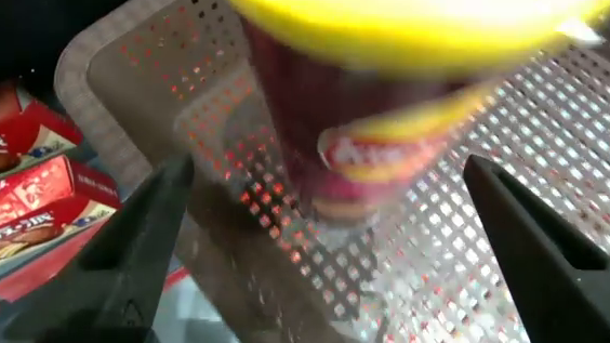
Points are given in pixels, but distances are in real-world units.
Euclidean distance the spot at 544,337 to the spot at 146,77 ... 22 centimeters
depth order the spot at 39,224 vs the spot at 236,83 - farther ... The spot at 39,224
range the spot at 50,129 to the spot at 359,252 ... 44 centimeters
the spot at 146,77 distance from lens ... 21 centimeters
